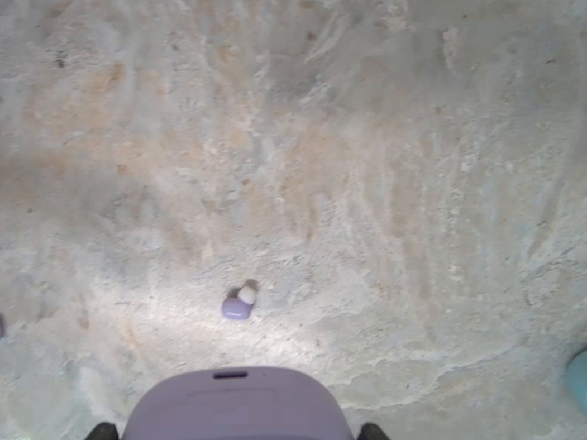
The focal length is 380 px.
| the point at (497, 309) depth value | 26.1cm |
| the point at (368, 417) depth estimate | 27.7cm |
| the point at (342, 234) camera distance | 25.9cm |
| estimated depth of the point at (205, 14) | 24.2cm |
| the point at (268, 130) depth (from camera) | 25.1cm |
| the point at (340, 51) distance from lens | 24.2cm |
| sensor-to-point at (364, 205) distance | 25.5cm |
